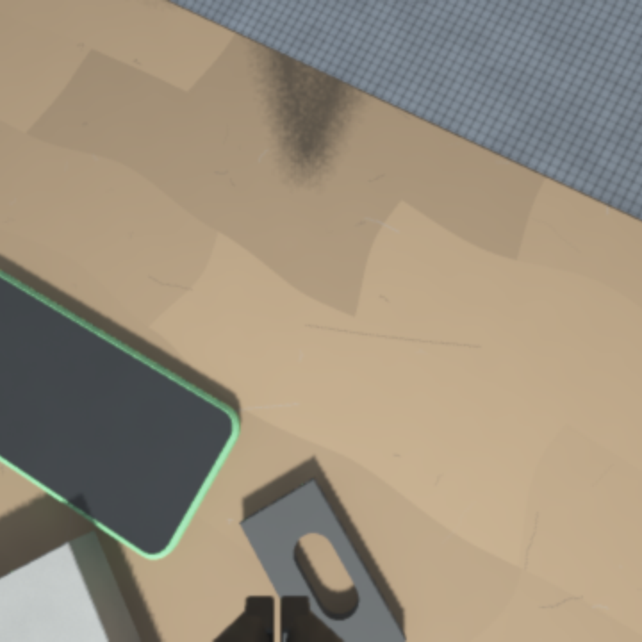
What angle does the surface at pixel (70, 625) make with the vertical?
about 90 degrees

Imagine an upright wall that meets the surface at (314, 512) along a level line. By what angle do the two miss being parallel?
about 90 degrees

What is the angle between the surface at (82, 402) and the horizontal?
about 0 degrees

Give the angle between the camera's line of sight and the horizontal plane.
about 80 degrees

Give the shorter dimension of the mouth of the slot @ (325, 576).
about 1.6 cm

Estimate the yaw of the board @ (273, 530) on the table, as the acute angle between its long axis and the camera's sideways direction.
about 59 degrees

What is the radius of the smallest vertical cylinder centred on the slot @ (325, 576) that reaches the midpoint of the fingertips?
about 2.0 cm

